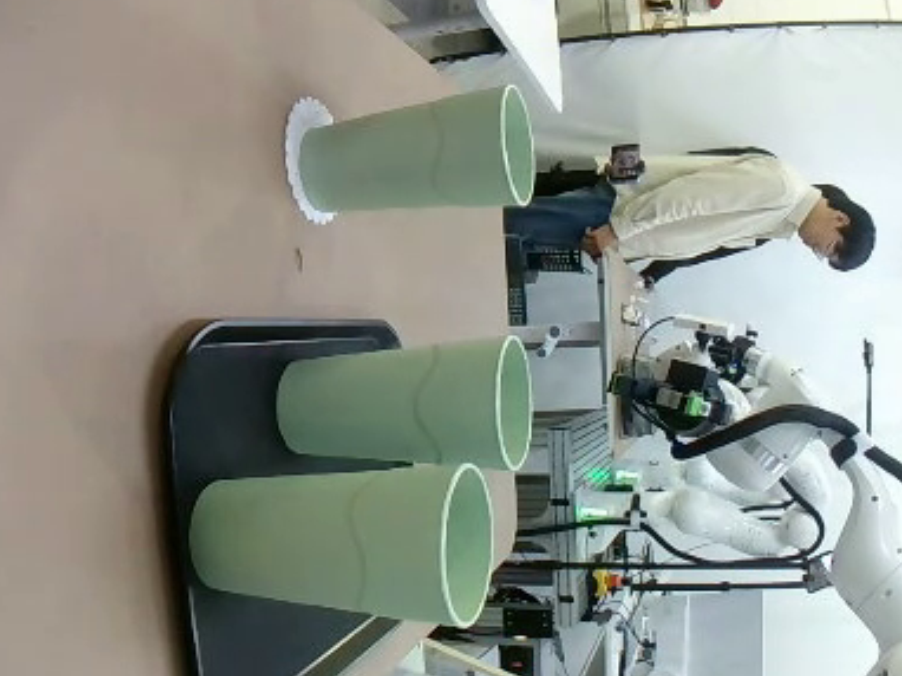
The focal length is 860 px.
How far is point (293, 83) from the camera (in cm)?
60.1
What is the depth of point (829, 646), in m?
3.384
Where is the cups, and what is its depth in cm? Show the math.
Position in the image: (414, 152)
Opposite edges: (407, 108), (412, 207)
Apparent size = √((412 - 407)² + (207 - 108)²) = 99 px
Physical size ≈ 7.3 cm
Depth = focal length × physical size / apparent size = 860 × 7.3 / 99 = 63.4 cm
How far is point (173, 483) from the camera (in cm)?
45.0
